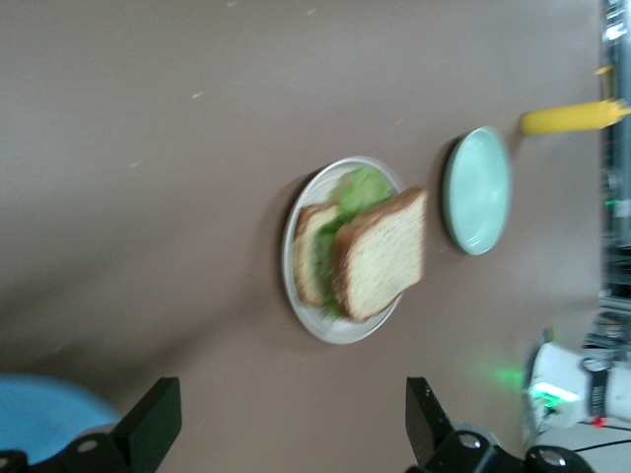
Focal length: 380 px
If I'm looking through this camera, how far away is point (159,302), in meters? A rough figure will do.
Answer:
approximately 0.30 m
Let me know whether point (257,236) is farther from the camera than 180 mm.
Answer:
yes
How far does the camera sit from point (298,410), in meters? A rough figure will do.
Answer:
approximately 0.41 m
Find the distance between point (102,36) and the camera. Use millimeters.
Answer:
approximately 262 mm
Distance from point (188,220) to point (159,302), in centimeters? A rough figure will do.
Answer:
approximately 7 cm
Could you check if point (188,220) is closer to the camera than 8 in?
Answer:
no
